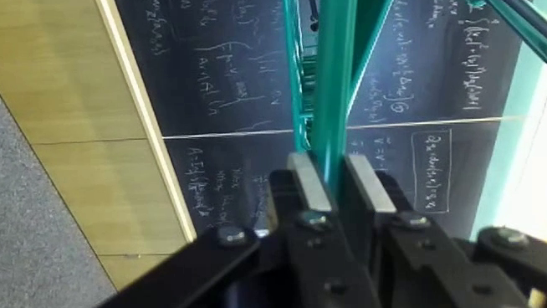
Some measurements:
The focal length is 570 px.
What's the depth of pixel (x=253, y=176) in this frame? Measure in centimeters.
288.1
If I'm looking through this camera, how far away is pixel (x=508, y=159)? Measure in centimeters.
277.0
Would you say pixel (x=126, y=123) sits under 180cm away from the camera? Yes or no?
no
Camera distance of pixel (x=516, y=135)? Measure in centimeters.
264.4
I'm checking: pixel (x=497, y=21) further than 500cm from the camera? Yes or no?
no
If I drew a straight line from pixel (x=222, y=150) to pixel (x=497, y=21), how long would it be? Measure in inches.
50.8
